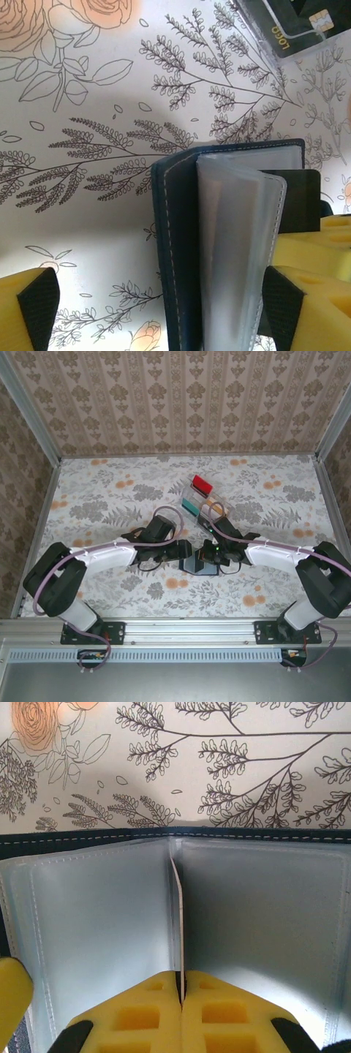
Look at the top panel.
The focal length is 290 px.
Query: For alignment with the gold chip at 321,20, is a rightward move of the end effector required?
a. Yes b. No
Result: a. Yes
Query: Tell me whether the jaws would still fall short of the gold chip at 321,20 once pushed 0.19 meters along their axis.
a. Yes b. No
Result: b. No
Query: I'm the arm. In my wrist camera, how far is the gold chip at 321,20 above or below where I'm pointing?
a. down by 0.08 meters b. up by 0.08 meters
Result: b. up by 0.08 meters
